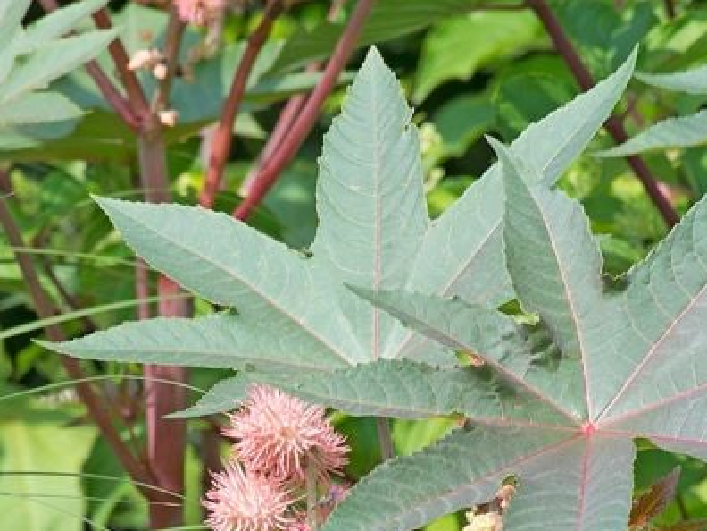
**Question:** Report the longest visible dimension of the pink spiky seed pod at (284, 435). Report lengths in inches. Reply in plain English.
**Answer:** Around 1.3in long.

**Question:** Which lies at the greater depth: the red stem at (165, 517) or the pink spiky seed pod at (284, 435)? Reply in plain English.
**Answer:** The red stem is the more distant one.

